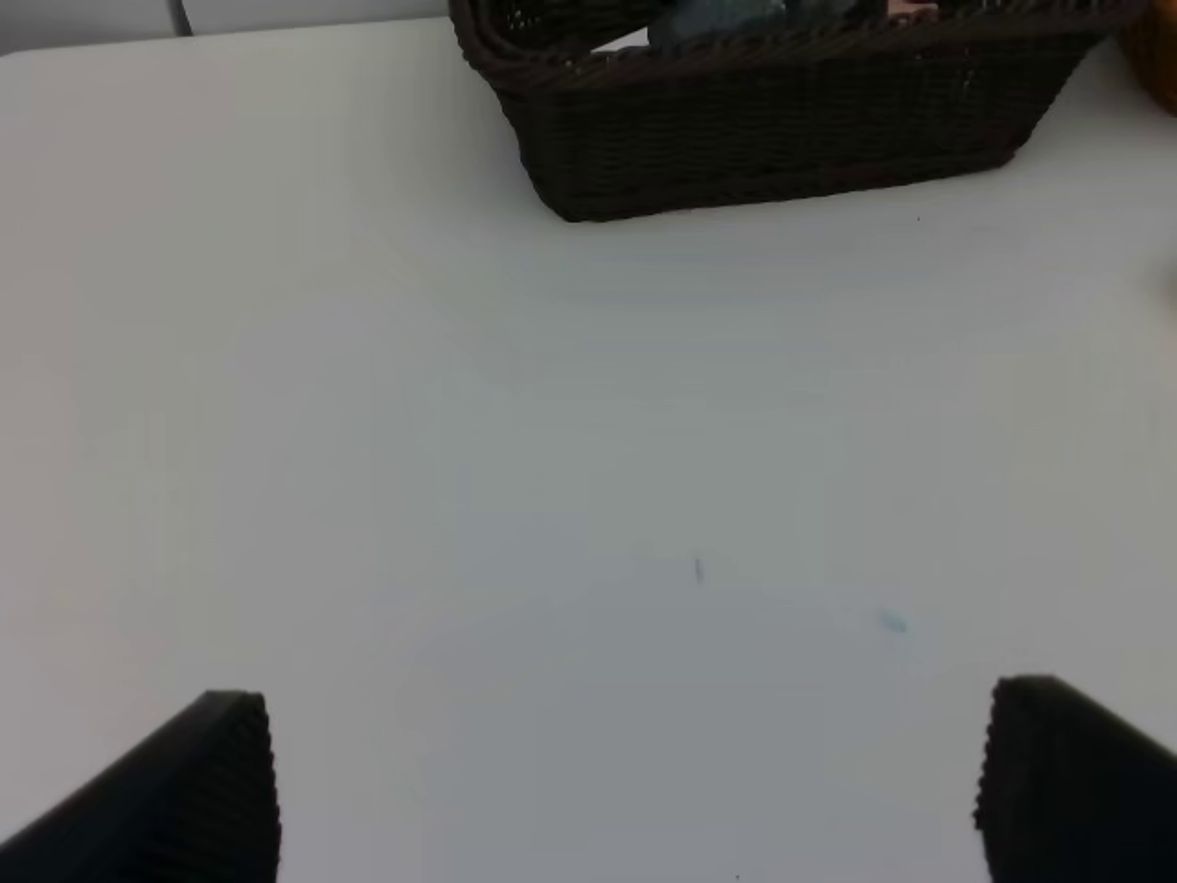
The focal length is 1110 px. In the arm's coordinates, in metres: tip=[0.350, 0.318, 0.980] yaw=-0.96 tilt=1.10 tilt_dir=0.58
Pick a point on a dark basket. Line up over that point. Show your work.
Dark basket: pixel (773, 138)
Going straight down, the gripper lands: below the picture
Error right in the picture ~ 0.080 m
Error up in the picture ~ 0.338 m
Picture right, in the arm's axes = (cos(yaw), sin(yaw)) = (cos(-0.96), sin(-0.96)) = (0.574, -0.819)
Picture up, in the arm's axes = (-sin(yaw), cos(yaw)) = (0.819, 0.574)
Move = error right * picture right + error up * picture up = 0.080 * (0.574, -0.819) + 0.338 * (0.819, 0.574) = (0.323, 0.128) m
Goal = tip + move = (0.350, 0.318) + (0.323, 0.128) = (0.673, 0.446) m
Length of the move = sqrt(0.323**2 + 0.128**2) = 0.347 m
Lined up before moving (within 0.02 m)? 0.347 >= 0.02, so no
